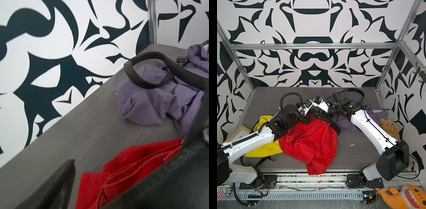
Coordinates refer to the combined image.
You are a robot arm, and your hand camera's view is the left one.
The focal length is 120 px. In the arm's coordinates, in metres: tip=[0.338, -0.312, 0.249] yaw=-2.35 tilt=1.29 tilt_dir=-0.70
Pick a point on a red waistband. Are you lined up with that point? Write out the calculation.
Red waistband: at (121, 174)
Going straight down, the gripper lands at: (148, 207)
Offset right in the picture ≈ 0.006 m (measured in the arm's xy plane; from this camera angle, the point appears left of the landing spot)
Offset up in the picture ≈ -0.009 m (measured in the arm's xy plane; from this camera angle, the point appears above the landing spot)
Picture right, in the arm's axes = (cos(yaw), sin(yaw)) = (cos(-2.35), sin(-2.35)) = (-0.703, -0.711)
Picture up, in the arm's axes = (-sin(yaw), cos(yaw)) = (0.711, -0.703)
Move = offset right × picture right + offset up × picture up = 0.006 × (-0.703, -0.711) + (-0.009) × (0.711, -0.703) = (-0.011, 0.002) m
Target = tip + move = (0.338, -0.312) + (-0.011, 0.002) = (0.327, -0.310) m
Distance to move = √((-0.011)² + 0.002²) = 0.011 m
Lined up (within 0.02 m)? 0.011 < 0.02, so yes
